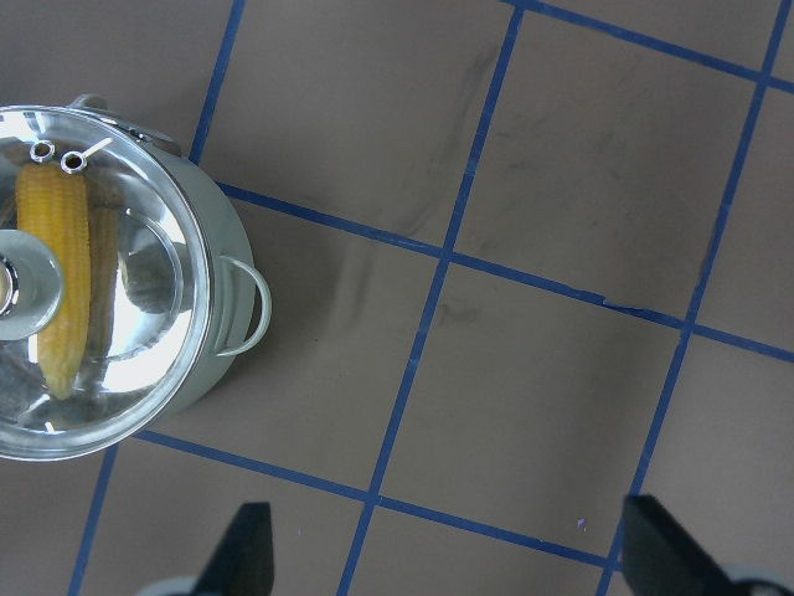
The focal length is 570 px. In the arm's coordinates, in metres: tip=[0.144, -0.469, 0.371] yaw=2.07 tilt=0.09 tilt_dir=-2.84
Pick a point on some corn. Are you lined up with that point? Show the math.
Corn: pixel (51, 195)
Going straight down, the gripper lands at: (407, 359)
Gap right in the image ≈ -0.257 m
Gap up in the image ≈ 0.134 m
Image right, in the arm's axes = (cos(yaw), sin(yaw)) = (cos(2.07), sin(2.07)) = (-0.479, 0.878)
Image up, in the arm's axes = (-sin(yaw), cos(yaw)) = (-0.878, -0.479)
Move = gap right * image right + gap up * image up = -0.257 * (-0.479, 0.878) + 0.134 * (-0.878, -0.479) = (0.005, -0.290) m
Target = tip + move = (0.144, -0.469) + (0.005, -0.290) = (0.149, -0.759) m
Distance to move = sqrt(0.005^2 + (-0.290)^2) = 0.290 m
Lined up (within 0.02 m)? 0.290 >= 0.02, so no
